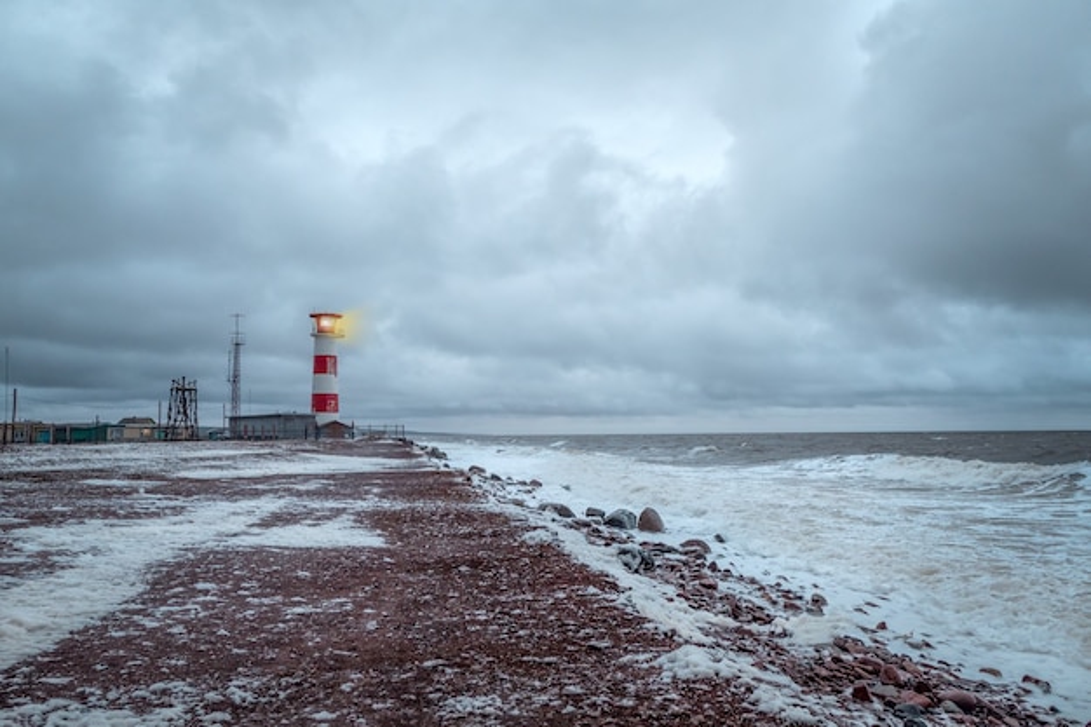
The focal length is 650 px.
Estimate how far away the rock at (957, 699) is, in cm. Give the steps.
Edge pixels: (939, 691), (976, 708)
Physical span ≈ 34.2 cm
Apparent span = √((976 - 939)² + (708 - 691)²) = 41 px
Distance from the camera = focal length × physical span / apparent span = 650 × 34.2 / 41 = 542.2 cm
